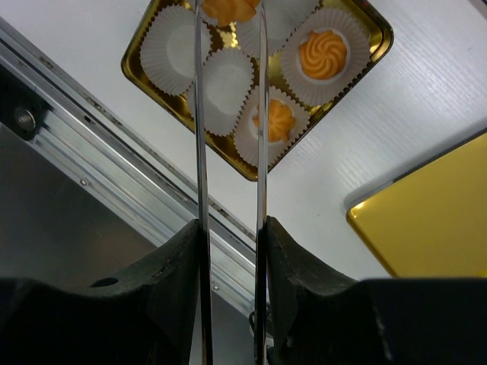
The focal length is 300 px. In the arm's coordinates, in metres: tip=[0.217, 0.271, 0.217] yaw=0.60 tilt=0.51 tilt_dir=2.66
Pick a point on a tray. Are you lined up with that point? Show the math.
Tray: at (370, 20)
Where the gripper would land: (282, 135)
Gap right in the image ≈ 0.065 m
Gap up in the image ≈ 0.097 m
Image right, in the arm's axes = (cos(yaw), sin(yaw)) = (cos(0.60), sin(0.60)) = (0.825, 0.565)
Image up, in the arm's axes = (-sin(yaw), cos(yaw)) = (-0.565, 0.825)
Move = gap right × image right + gap up × image up = 0.065 × (0.825, 0.565) + 0.097 × (-0.565, 0.825) = (-0.001, 0.117) m
Target = tip + move = (0.217, 0.271) + (-0.001, 0.117) = (0.216, 0.388) m
Distance to move = √((-0.001)² + 0.117²) = 0.117 m
Lined up (within 0.02 m)? 0.117 ≥ 0.02, so no
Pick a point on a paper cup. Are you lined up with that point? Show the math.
Paper cup: at (313, 91)
Where the gripper would land: (282, 135)
Gap right in the image ≈ 0.027 m
Gap up in the image ≈ 0.042 m
Image right, in the arm's axes = (cos(yaw), sin(yaw)) = (cos(0.60), sin(0.60)) = (0.825, 0.565)
Image up, in the arm's axes = (-sin(yaw), cos(yaw)) = (-0.565, 0.825)
Move = gap right × image right + gap up × image up = 0.027 × (0.825, 0.565) + 0.042 × (-0.565, 0.825) = (-0.001, 0.050) m
Target = tip + move = (0.217, 0.271) + (-0.001, 0.050) = (0.216, 0.321) m
Distance to move = √((-0.001)² + 0.050²) = 0.050 m
Lined up (within 0.02 m)? 0.050 ≥ 0.02, so no
